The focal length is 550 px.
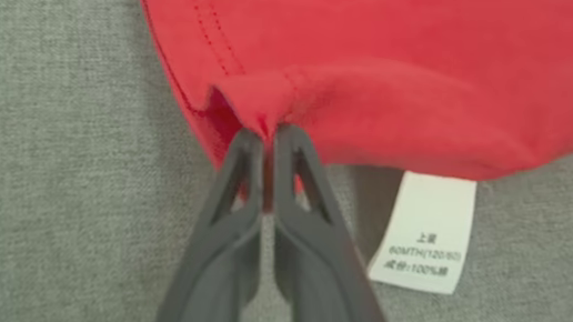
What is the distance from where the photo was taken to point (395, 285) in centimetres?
14.6

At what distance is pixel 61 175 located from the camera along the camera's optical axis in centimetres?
13.0

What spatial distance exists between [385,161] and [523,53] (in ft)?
0.23

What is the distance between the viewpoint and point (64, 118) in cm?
13.4

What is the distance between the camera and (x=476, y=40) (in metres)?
0.17

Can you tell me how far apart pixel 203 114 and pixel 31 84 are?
4.6 centimetres

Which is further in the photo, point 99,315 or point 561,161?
point 561,161

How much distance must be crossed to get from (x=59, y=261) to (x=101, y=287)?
0.01 metres

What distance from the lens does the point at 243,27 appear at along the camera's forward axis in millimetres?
147

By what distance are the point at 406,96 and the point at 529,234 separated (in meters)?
0.06

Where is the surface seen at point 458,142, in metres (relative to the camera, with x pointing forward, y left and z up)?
(0.145, -0.044, 0.005)

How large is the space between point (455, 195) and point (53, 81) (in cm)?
10.6

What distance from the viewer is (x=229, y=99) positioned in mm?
113

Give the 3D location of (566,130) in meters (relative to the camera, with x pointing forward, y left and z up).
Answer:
(0.170, -0.086, 0.010)

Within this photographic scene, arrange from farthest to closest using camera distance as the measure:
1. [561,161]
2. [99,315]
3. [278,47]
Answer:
[561,161] > [278,47] > [99,315]

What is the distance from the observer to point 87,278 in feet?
0.42

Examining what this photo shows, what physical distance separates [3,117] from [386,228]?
0.10 meters

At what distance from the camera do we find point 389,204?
150mm

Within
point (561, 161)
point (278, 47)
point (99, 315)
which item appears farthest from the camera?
point (561, 161)

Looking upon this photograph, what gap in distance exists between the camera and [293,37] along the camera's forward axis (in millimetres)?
151

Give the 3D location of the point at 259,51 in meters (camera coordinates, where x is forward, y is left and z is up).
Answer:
(0.144, 0.008, 0.030)

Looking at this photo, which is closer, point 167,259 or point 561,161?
point 167,259

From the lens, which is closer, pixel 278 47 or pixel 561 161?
pixel 278 47
